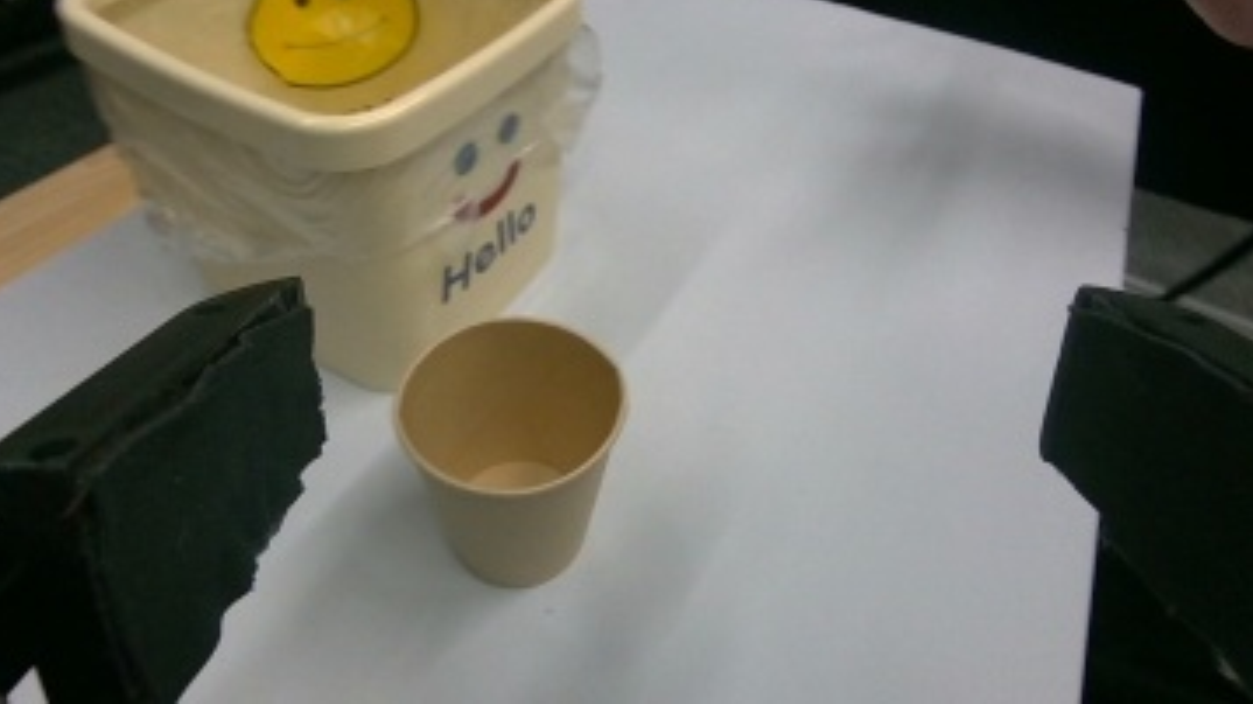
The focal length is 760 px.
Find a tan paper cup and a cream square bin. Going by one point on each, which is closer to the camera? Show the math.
Tan paper cup: pixel (512, 443), depth ≈ 31.2 cm
Cream square bin: pixel (330, 127), depth ≈ 24.1 cm
Compare the depths: 24.1 < 31.2
Answer: cream square bin
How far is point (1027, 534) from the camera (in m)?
0.313
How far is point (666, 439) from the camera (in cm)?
33.6
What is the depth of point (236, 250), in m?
0.305
